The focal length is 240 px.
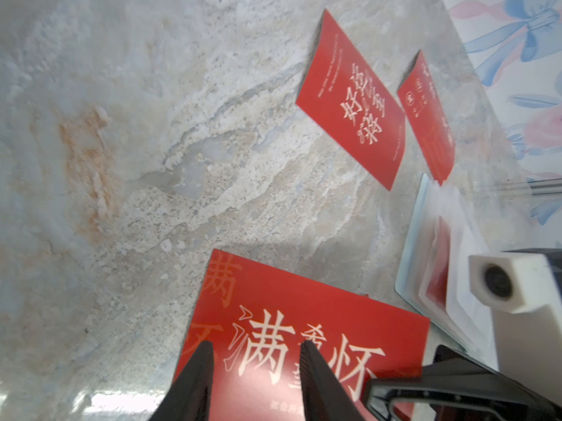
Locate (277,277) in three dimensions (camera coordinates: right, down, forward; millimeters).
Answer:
(-3, 37, 141)

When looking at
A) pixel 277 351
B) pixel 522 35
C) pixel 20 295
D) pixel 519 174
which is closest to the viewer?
pixel 20 295

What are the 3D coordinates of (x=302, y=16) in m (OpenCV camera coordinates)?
(0.016, -0.141, 0.190)

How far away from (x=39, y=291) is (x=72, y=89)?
8.4 cm

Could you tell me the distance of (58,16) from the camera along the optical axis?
3.78 inches

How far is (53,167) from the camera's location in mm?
93

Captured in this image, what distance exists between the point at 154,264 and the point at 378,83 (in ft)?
0.84

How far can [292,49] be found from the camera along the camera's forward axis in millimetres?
182

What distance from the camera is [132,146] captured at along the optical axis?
0.368 ft

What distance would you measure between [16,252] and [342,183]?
207 millimetres

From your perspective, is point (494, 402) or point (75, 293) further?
point (494, 402)

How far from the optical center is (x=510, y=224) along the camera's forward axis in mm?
571

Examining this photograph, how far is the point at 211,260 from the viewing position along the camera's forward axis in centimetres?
13.5

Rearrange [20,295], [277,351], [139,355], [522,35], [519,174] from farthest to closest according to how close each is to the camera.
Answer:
[519,174], [522,35], [277,351], [139,355], [20,295]

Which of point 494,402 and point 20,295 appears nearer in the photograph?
point 20,295

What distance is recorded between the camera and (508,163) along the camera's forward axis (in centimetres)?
56.7

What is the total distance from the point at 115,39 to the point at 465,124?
47.8 centimetres

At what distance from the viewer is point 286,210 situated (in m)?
0.17

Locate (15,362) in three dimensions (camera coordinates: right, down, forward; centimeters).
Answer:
(-10.6, 5.7, 8.3)

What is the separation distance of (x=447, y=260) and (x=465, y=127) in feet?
0.77

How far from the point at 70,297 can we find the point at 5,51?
98mm

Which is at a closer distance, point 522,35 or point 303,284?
point 303,284

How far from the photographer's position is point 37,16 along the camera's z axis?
0.300 feet
